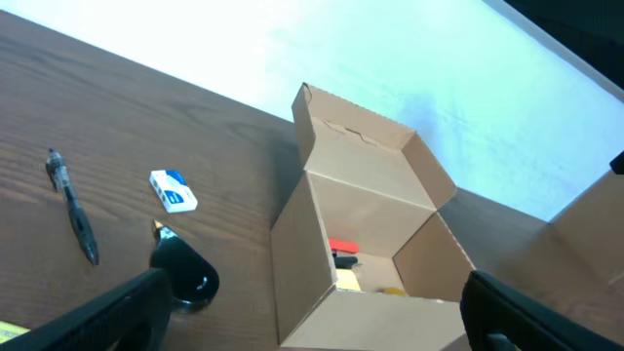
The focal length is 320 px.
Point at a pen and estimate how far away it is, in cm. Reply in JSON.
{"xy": [73, 211], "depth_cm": 27.1}
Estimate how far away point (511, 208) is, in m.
0.933
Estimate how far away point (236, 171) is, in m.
0.437
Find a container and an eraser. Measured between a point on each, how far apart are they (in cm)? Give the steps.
Container: pixel (312, 244), depth ~ 27.5 cm
Eraser: pixel (174, 191), depth ~ 33.2 cm
Difference across the image ~ 15.2 cm
Depth difference = 33.2 - 27.5 = 5.7 cm
Distance = sqrt(difference across the image**2 + depth difference**2) = sqrt(15.2**2 + 5.7**2) = 16.2 cm
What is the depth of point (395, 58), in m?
0.618
